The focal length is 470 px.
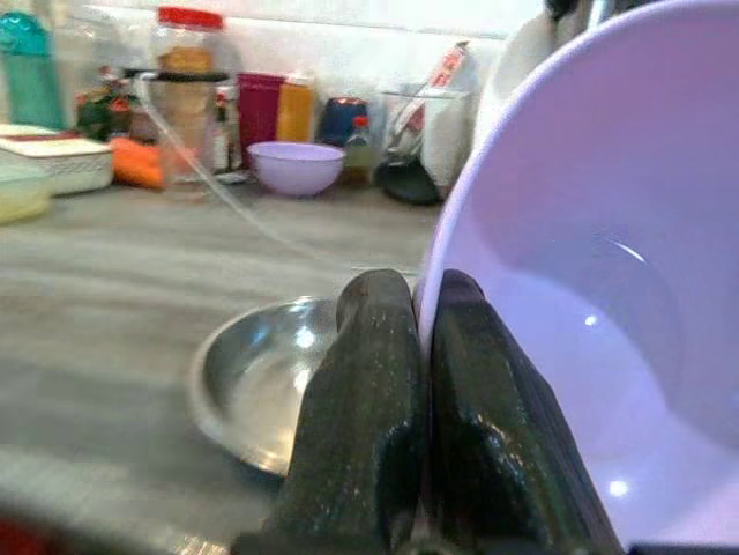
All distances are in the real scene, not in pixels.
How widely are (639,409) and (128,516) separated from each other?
19.3cm

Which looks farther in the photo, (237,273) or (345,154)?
(345,154)

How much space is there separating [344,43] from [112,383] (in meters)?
0.68

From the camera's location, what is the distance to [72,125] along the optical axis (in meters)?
0.78

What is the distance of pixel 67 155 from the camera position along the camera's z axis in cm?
57.0

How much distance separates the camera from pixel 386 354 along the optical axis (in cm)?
6.4

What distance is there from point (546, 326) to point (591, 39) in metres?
0.07

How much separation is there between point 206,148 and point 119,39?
0.43m

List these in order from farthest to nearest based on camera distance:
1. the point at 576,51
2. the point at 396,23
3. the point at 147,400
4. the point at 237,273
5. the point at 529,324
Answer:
1. the point at 396,23
2. the point at 237,273
3. the point at 147,400
4. the point at 529,324
5. the point at 576,51

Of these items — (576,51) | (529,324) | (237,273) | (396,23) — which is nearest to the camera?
(576,51)

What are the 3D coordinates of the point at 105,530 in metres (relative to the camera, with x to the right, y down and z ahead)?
(-0.103, 0.102, 0.184)

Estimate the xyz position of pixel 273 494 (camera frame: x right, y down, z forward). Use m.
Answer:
(-0.042, 0.098, 0.205)

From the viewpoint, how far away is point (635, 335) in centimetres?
13.5

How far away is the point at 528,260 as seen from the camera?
0.12 metres

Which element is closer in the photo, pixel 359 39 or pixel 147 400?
pixel 147 400

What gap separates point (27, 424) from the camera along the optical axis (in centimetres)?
23.0

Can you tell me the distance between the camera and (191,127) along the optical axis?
0.57 metres

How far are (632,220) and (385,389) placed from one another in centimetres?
10.2

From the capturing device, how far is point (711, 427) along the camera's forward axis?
0.438ft

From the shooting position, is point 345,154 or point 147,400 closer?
point 147,400

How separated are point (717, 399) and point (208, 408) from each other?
0.19 meters

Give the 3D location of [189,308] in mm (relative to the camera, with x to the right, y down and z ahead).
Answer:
(-134, 29, 353)

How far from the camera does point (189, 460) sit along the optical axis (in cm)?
21.8
